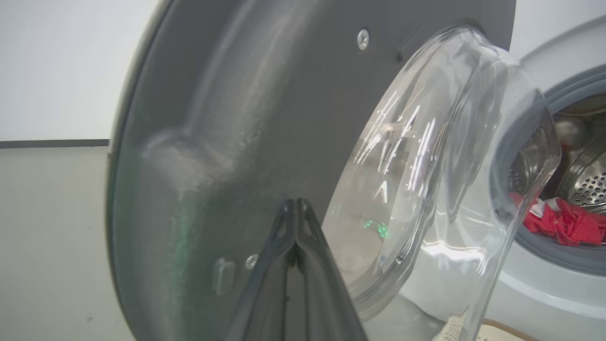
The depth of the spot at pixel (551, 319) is 0.388 m.
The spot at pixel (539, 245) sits 0.397 m from the camera.
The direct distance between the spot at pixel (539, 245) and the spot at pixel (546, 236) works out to 0.031 m.
